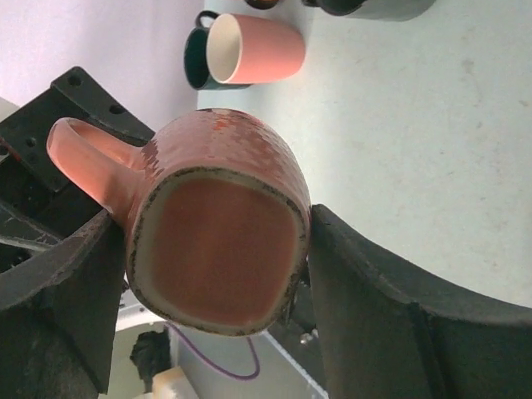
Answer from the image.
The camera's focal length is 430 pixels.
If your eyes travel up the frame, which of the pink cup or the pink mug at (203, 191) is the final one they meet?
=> the pink cup
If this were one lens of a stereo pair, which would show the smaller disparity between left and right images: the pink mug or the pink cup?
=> the pink cup
